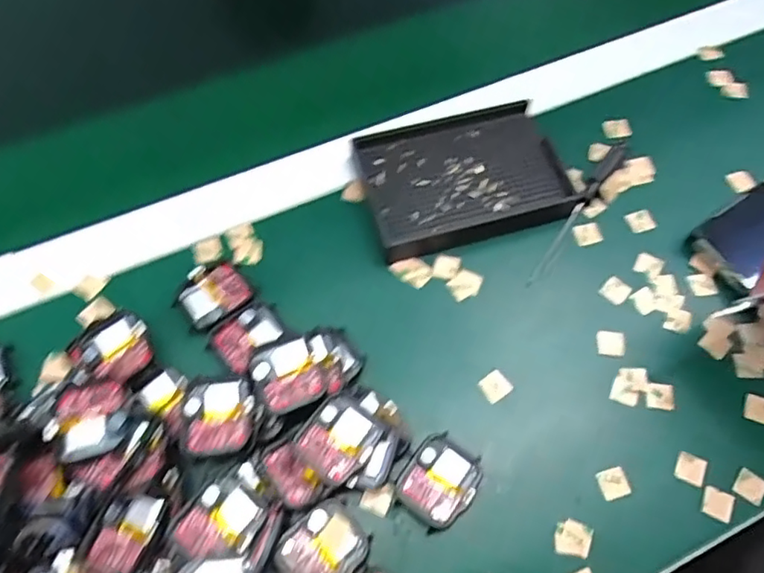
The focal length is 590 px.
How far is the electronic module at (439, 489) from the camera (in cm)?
32.8
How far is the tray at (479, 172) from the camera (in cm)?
41.1
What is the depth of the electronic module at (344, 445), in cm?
31.8
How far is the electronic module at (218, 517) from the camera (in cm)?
29.7
